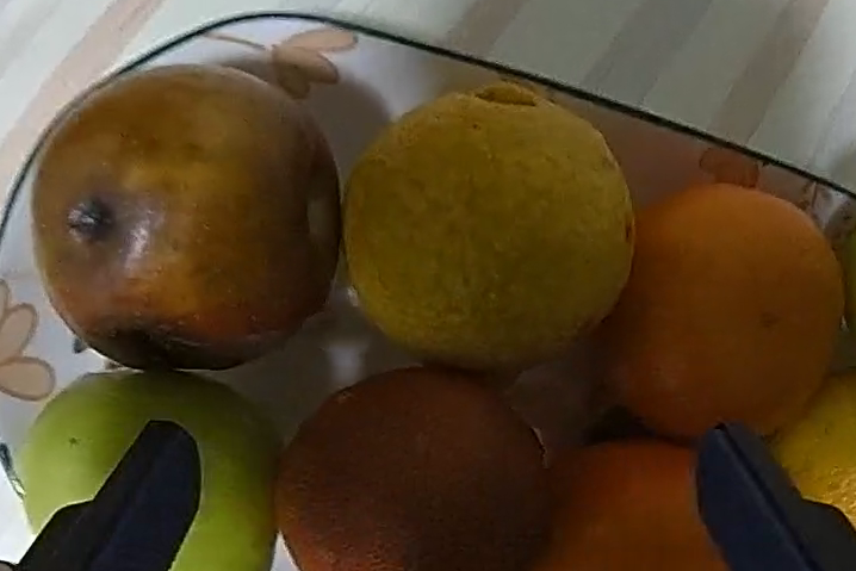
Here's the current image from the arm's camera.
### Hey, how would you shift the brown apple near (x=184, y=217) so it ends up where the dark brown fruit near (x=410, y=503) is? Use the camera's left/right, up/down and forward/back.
37 mm to the right, 52 mm down, 10 mm forward

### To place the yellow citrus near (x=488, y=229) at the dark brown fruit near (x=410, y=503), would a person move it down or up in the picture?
down

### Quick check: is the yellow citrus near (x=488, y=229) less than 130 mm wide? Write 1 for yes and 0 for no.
1

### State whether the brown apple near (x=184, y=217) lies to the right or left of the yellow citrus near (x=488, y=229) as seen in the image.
left

